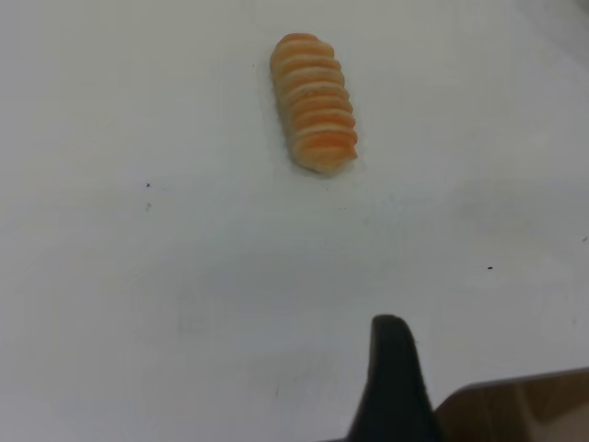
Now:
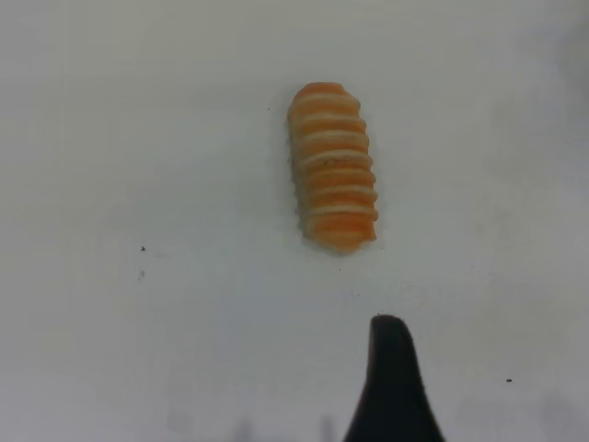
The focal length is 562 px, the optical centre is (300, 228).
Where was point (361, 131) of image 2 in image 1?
[336, 69]
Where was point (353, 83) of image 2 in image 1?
[327, 39]
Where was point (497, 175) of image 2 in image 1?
[462, 103]
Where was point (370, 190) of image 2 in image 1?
[348, 114]
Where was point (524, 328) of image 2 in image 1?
[498, 224]
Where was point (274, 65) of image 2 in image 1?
[256, 31]
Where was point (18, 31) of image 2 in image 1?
[29, 20]
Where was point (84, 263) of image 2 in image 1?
[96, 200]
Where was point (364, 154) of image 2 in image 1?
[341, 86]
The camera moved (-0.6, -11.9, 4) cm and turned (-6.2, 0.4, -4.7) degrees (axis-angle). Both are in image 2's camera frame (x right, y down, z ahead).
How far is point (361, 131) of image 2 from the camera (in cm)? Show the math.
In image 1: (336, 69)
Lens distortion: small
With the camera's turn undone = (336, 69) rotated by (6.2, -0.4, 4.7) degrees = (349, 5)
Parallax in y = 5 - 131 = -126 px
Pixels from centre = 5 - 228 = -223 px
Depth = (focal length * move down - pixels from centre * move ahead) / parallax = (562 * (-11.9) - (-223) * 4) / (-126) = (-6687.8 - (-892)) / (-126) = -5795.8 / (-126) = 46.0 cm
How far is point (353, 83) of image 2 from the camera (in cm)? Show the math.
In image 1: (327, 39)
Lens distortion: small
With the camera's turn undone = (327, 39) rotated by (6.2, -0.4, 4.7) degrees = (343, -28)
Parallax in y = -28 - 83 = -111 px
Pixels from centre = -28 - 228 = -256 px
Depth = (focal length * move down - pixels from centre * move ahead) / parallax = (562 * (-11.9) - (-256) * 4) / (-111) = (-6687.8 - (-1024)) / (-111) = -5663.8 / (-111) = 51.0 cm
